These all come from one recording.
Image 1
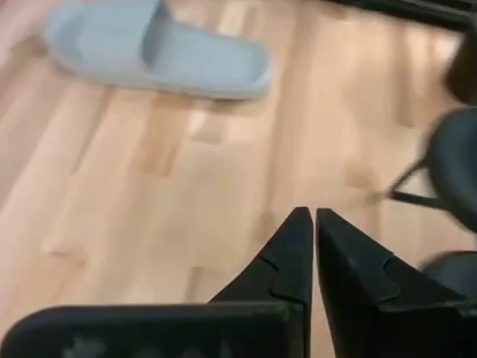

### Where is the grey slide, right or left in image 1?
left

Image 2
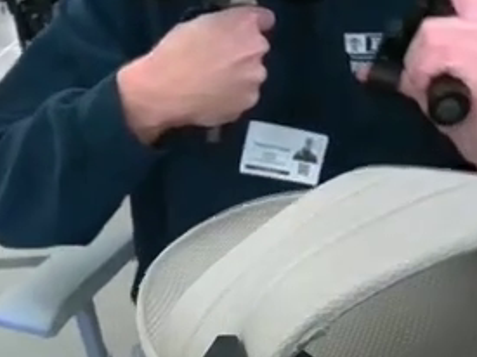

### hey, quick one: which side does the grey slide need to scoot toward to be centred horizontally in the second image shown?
left

